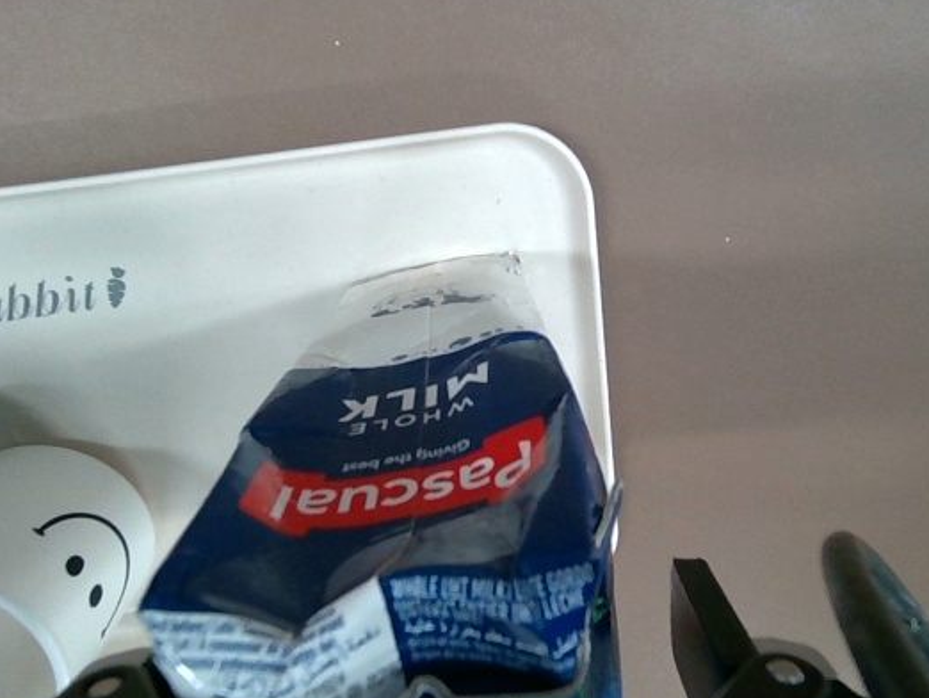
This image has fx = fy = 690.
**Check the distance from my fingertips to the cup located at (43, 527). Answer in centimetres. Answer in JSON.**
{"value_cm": 18.6}

